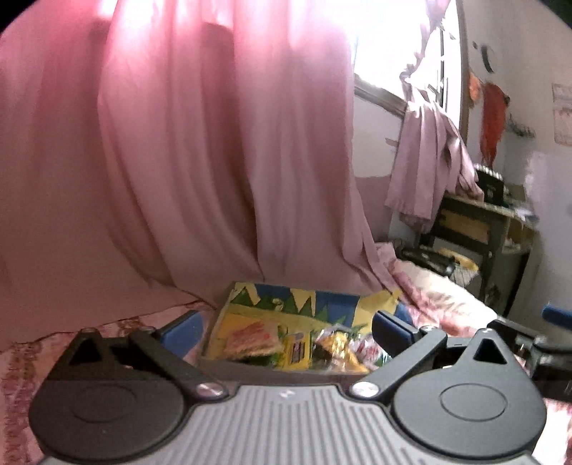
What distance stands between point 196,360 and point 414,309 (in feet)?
1.54

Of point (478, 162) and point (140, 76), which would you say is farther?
point (478, 162)

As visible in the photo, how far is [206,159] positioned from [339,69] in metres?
0.35

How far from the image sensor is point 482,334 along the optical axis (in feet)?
0.25

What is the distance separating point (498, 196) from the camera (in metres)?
0.83

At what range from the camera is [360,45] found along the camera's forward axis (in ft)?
2.19

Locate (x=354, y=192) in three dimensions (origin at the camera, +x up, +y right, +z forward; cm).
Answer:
(13.2, 15.5, 59.8)

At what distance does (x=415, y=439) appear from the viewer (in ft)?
0.13

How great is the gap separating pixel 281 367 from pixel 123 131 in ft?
1.41

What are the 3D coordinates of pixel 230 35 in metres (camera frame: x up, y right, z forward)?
(0.464, -0.126, 0.429)

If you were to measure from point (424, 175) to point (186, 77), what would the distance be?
769 mm

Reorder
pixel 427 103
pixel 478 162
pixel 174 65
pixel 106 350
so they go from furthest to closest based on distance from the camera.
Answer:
pixel 478 162 → pixel 427 103 → pixel 174 65 → pixel 106 350

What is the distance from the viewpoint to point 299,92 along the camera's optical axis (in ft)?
1.80

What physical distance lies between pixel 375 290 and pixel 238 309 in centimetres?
33.2

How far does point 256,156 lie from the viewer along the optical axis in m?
0.50

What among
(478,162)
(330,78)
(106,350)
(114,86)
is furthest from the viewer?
(478,162)

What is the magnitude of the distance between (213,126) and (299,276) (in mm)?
401

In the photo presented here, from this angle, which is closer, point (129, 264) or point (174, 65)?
point (174, 65)

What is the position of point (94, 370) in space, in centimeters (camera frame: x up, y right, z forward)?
(-3.5, -5.6, 5.6)

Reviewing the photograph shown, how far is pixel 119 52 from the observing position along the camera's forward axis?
10.50 inches

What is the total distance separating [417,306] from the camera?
1.810 feet

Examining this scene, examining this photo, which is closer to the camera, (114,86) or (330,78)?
(114,86)

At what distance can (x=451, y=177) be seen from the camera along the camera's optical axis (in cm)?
80.8
